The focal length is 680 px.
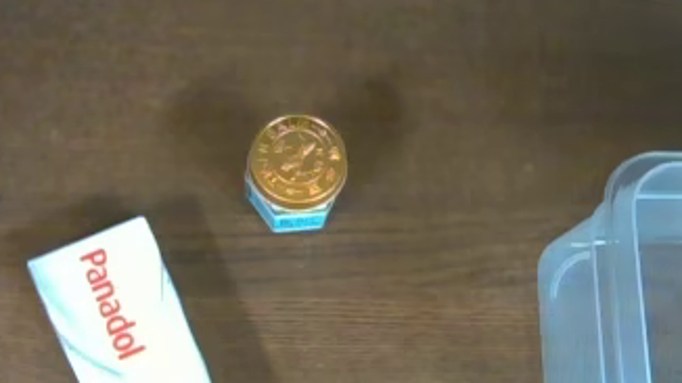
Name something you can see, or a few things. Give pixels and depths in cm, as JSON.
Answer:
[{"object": "jar", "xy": [298, 170], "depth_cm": 27.3}, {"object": "box", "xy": [139, 379], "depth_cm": 26.0}]

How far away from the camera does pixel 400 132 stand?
337 mm

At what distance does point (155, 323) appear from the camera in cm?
26.8

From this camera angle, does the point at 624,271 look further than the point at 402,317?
No

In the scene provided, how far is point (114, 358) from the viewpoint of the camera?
10.29 inches

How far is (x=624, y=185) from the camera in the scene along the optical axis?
0.233 meters

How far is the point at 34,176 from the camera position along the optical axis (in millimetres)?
312

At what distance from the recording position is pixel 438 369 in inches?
11.98

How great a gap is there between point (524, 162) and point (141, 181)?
18.5 cm

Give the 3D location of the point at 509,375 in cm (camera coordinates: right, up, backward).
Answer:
(7.7, -8.5, -30.7)

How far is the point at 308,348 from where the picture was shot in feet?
0.989

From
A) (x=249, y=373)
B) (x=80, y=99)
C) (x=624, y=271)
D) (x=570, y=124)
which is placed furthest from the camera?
(x=570, y=124)

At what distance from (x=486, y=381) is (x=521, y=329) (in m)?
0.030

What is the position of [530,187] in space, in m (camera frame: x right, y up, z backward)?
(0.093, 0.002, -0.336)

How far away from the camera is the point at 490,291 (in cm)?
31.8

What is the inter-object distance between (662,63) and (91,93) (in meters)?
0.292

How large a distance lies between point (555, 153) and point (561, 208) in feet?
0.093

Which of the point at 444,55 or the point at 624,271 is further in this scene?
the point at 444,55
